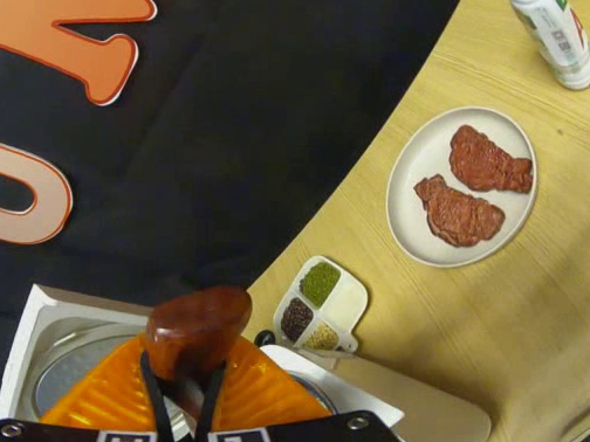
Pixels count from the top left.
Operator: Out of the spoon at <196, 329> and the small divided seasoning dish at <320, 308>, which one is the farther away?
Robot: The small divided seasoning dish, it's more distant.
Operator: Along the viewing direction, how far away is the cooker at <64, 342>, in mm?
Robot: It's about 248 mm away.
Operator: Measure the straight-line distance from the cooker at <64, 342> to the small divided seasoning dish at <320, 308>. (in mm)
Robot: They're about 398 mm apart.
Operator: How much farther from the viewer is the surface at <280, 132> than the surface at <427, 75>, in mm?
Robot: The surface at <280, 132> is 92 mm farther back.
Operator: please estimate depth for the surface at <414, 59>
(in mm)
Robot: 624 mm, roughly.
Operator: Find the distance between the surface at <499, 201> and the camera. (in mm)
Robot: 396 mm, roughly.
